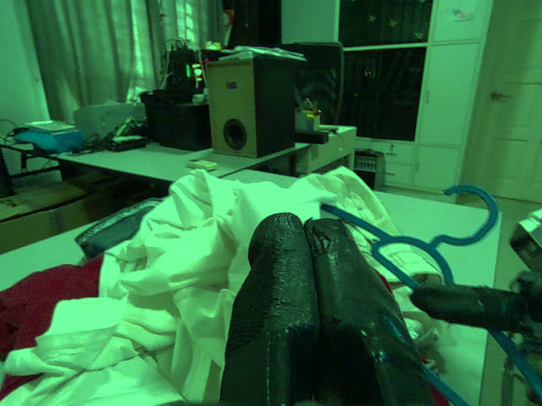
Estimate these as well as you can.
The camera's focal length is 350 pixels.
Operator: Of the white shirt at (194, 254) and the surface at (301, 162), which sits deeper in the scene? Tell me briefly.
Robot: The surface at (301, 162).
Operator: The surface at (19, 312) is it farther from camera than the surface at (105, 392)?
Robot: Yes
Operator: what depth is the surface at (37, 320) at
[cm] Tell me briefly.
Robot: Approximately 31.5 cm.
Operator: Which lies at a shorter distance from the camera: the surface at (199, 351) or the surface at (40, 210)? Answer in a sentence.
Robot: The surface at (199, 351) is closer to the camera.
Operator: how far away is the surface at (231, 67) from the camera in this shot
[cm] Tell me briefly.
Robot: 106.1 cm, roughly.
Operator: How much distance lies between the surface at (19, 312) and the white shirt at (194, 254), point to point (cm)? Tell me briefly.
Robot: Close to 22.0 cm.
